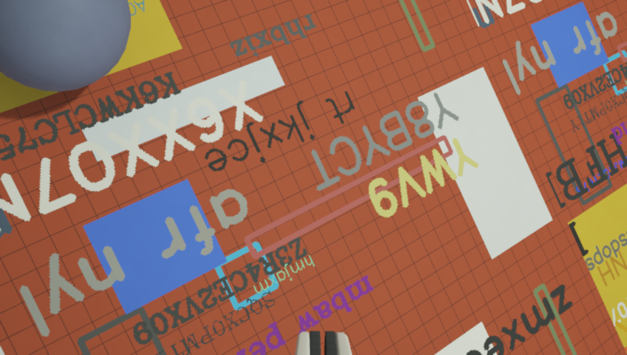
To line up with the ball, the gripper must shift left.
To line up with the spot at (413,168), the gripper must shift right.
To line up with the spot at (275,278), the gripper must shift left.
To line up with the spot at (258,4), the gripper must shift left.
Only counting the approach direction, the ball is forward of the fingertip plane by 13.3 centimetres.
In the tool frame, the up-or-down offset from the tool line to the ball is 4.6 centimetres up.
